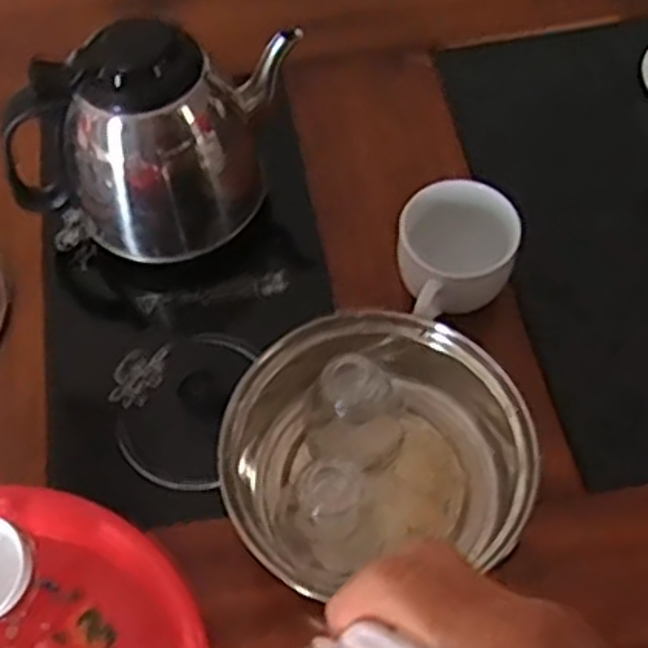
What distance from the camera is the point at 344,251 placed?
61.9 centimetres

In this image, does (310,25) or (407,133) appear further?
(310,25)

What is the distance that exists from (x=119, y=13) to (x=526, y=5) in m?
0.36

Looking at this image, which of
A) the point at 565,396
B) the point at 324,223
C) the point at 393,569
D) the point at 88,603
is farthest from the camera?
the point at 324,223

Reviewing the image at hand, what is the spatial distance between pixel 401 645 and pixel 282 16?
68.1 centimetres

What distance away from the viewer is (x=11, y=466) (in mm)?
556

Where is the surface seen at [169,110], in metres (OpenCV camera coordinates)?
(-0.096, -0.133, 0.544)

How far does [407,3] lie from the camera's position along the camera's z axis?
80.0 cm

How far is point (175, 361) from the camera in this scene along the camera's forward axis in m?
0.58

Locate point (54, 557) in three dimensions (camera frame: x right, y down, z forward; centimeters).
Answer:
(-15.8, 13.7, 51.9)

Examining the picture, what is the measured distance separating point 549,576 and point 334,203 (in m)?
0.29

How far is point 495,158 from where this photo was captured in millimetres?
657

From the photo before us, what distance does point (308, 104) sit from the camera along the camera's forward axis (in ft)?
2.24

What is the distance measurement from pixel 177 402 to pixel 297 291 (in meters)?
0.22

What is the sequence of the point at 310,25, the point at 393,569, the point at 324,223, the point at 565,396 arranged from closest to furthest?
the point at 393,569
the point at 565,396
the point at 324,223
the point at 310,25

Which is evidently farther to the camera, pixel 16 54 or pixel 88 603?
pixel 16 54

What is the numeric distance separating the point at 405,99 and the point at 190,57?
0.22 metres

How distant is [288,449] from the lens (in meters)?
0.52

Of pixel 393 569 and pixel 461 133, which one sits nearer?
pixel 393 569

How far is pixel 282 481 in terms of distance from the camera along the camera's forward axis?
0.51 m

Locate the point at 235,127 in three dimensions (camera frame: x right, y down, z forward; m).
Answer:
(-0.059, -0.131, 0.584)

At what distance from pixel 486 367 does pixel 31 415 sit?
0.30 meters

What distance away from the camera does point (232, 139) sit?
59.0cm
